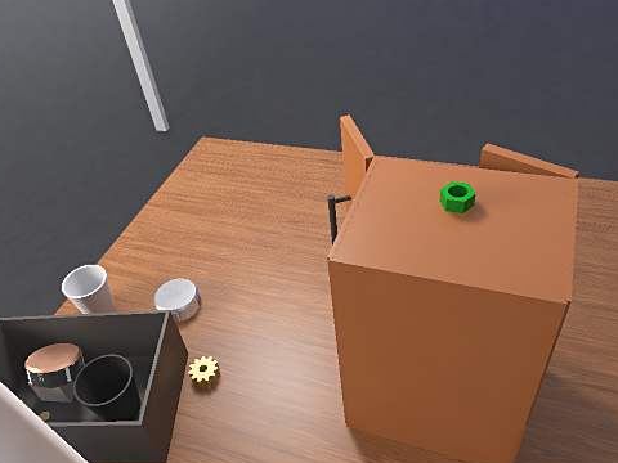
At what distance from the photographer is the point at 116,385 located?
0.878m

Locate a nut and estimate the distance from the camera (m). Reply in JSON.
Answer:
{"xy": [457, 197], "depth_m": 0.607}

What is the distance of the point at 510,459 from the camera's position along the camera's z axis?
0.719 meters

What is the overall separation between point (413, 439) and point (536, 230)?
35.9 centimetres

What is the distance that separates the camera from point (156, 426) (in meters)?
0.767

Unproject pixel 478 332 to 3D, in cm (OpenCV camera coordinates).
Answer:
(17.3, 10.5, 57.6)

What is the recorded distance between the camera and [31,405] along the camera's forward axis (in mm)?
887

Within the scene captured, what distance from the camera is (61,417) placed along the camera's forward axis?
2.839 ft

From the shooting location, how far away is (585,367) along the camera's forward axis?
85.6 centimetres

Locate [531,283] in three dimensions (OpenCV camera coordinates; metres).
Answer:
(0.207, 0.050, 0.531)

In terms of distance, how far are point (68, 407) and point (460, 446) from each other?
2.026ft

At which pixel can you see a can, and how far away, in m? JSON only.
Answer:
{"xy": [54, 365], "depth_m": 0.805}

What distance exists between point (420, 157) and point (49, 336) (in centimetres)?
196.1

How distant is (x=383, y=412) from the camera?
751 mm

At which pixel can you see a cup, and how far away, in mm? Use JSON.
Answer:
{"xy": [106, 386], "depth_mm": 869}

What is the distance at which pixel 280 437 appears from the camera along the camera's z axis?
810mm
